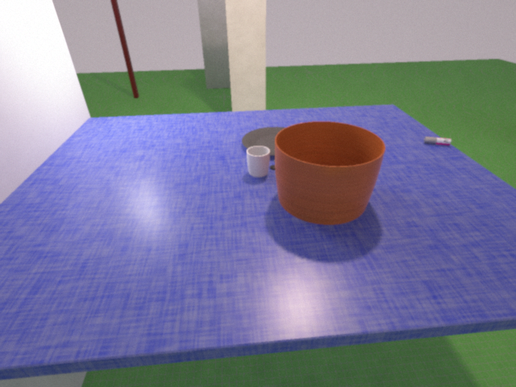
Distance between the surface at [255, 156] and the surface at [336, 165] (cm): 20.6
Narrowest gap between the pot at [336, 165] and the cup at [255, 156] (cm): 5.1
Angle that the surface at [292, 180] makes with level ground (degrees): 87
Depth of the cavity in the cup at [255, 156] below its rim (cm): 6.0
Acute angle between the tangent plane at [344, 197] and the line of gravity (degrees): 4
